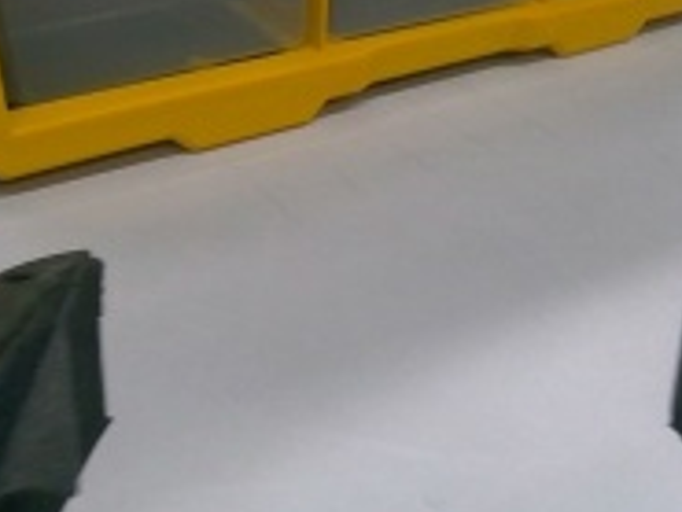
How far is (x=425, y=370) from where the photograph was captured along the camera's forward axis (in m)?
0.203

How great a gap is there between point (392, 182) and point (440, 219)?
2.6 cm

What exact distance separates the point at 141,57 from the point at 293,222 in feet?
0.262

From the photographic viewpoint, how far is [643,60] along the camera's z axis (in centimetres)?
38.8

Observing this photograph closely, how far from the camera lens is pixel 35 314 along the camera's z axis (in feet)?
0.269

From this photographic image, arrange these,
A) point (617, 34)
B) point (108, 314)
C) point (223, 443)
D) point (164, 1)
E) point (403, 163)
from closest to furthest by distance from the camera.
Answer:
point (223, 443), point (108, 314), point (164, 1), point (403, 163), point (617, 34)

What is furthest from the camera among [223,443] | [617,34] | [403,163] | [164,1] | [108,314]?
[617,34]

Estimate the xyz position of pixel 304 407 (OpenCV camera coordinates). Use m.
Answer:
(-0.009, 0.036, 0.190)

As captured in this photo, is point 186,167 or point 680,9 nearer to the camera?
point 186,167

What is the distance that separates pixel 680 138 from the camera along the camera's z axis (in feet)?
1.053

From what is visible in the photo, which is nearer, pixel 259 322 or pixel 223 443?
pixel 223 443

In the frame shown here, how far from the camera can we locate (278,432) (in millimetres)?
183

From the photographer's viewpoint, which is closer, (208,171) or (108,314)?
(108,314)

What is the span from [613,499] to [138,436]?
106 millimetres

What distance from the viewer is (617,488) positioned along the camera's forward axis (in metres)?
0.177

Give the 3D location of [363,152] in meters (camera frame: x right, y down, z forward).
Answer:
(0.008, -0.038, 0.297)

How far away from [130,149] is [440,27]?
14.0cm

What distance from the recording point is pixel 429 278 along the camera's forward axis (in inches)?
9.27

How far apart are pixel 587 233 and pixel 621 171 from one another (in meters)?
0.048

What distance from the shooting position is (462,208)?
0.268 metres

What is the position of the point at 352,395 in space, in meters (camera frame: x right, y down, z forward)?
(0.002, 0.034, 0.194)

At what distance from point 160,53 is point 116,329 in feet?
0.367

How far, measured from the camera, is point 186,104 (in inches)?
10.86
